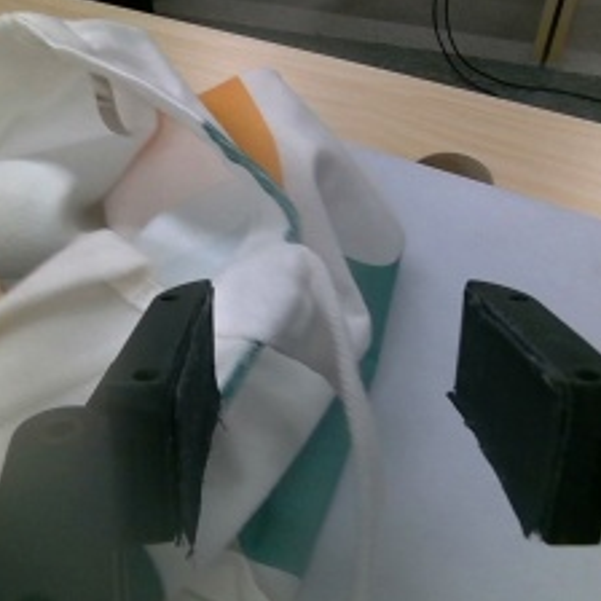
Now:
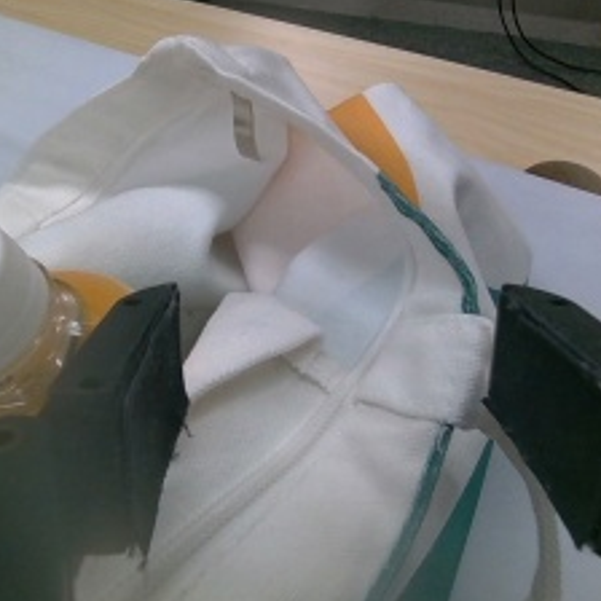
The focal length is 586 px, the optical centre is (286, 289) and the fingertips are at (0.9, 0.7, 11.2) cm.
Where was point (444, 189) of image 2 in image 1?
[303, 162]
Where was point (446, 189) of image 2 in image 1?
[306, 162]
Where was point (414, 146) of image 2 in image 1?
[280, 124]
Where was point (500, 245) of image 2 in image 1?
[367, 220]
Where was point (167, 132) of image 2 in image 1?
[36, 110]
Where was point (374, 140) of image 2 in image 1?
[243, 119]
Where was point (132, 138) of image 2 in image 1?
out of view
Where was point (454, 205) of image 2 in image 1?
[313, 177]
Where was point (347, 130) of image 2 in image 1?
[215, 109]
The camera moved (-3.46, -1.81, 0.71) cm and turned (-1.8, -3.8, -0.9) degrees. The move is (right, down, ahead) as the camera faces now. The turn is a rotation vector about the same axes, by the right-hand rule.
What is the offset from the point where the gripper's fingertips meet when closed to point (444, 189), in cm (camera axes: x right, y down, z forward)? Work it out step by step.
Same point in image 1: (303, 162)
Lens distortion: small
Corrected for the turn = (303, 162) rotated by (1.8, 3.8, 0.9) degrees = (344, 143)
Parallax in x = 344 − 444 = -100 px
Pixels from centre = 344 − 286 = 58 px
Depth = (focal length × move right − pixels from centre × move ahead) ÷ parallax = (586 × (-3.46) − 58 × 0.71) ÷ (-100) = (-2027.56 − 41.18) ÷ (-100) = -2068.74 ÷ (-100) = 20.7 cm
Right of the camera = (x − centre x) × depth ÷ focal length = (444 − 286) × 20.7 ÷ 586 = 5.6 cm
Down from the camera = (y − centre y) × depth ÷ focal length = (189 − 289) × 20.7 ÷ 586 = -3.5 cm
Offset = (right, down, depth) − fingertips = (5.6, -3.5, 20.7) − (0.9, 0.7, 11.2) = (4.7, -4.2, 9.5) cm
Between the fingers? no
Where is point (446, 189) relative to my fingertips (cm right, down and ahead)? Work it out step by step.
Same point in image 1: (306, 162)
Lens distortion: small
Corrected for the turn = (306, 162) rotated by (1.8, 3.8, 0.9) degrees = (348, 143)
Parallax in x = 348 − 446 = -98 px
Pixels from centre = 348 − 286 = 62 px
Depth = (focal length × move right − pixels from centre × move ahead) ÷ parallax = (586 × (-3.46) − 62 × 0.71) ÷ (-98) = (-2027.56 − 44.02) ÷ (-98) = -2071.58 ÷ (-98) = 21.1 cm
Right of the camera = (x − centre x) × depth ÷ focal length = (446 − 286) × 21.1 ÷ 586 = 5.8 cm
Down from the camera = (y − centre y) × depth ÷ focal length = (189 − 289) × 21.1 ÷ 586 = -3.6 cm
Offset = (right, down, depth) − fingertips = (5.8, -3.6, 21.1) − (0.9, 0.7, 11.2) = (4.9, -4.3, 9.9) cm
Between the fingers? no
